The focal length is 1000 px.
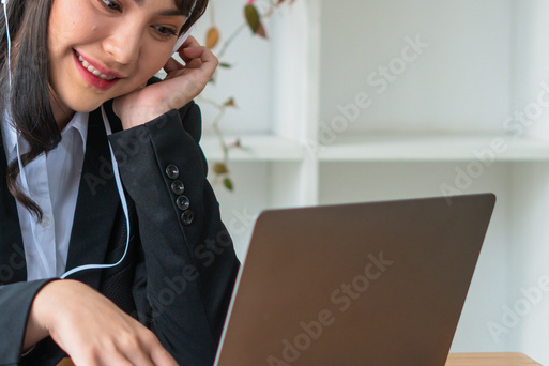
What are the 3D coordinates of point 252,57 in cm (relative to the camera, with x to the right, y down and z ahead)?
(-6, -32, 257)

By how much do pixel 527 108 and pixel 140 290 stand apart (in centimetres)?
144

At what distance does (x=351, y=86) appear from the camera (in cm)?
261

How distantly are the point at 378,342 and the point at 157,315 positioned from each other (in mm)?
507

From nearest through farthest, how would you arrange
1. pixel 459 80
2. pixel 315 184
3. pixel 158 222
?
pixel 158 222, pixel 315 184, pixel 459 80

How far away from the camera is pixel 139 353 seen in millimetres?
905

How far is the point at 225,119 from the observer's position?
2565 mm

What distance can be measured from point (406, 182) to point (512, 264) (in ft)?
1.15

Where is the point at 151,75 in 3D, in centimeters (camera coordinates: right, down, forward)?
(-17, -15, 141)

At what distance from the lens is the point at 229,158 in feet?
7.31

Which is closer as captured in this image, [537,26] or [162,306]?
[162,306]

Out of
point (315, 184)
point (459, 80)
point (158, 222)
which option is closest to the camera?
point (158, 222)

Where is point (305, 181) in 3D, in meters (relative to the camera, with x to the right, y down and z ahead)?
(0.07, 0.00, 2.26)

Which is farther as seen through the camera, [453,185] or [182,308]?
[453,185]

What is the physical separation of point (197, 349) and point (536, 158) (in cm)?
123

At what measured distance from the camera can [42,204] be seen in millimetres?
1374

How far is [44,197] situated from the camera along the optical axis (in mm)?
1377

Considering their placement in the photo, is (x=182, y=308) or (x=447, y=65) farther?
(x=447, y=65)

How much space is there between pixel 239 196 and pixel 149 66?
4.08 feet

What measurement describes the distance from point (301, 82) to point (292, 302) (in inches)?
57.8

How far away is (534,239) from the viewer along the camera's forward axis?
2.51 metres

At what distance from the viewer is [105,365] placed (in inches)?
35.6

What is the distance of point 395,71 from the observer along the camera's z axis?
103 inches
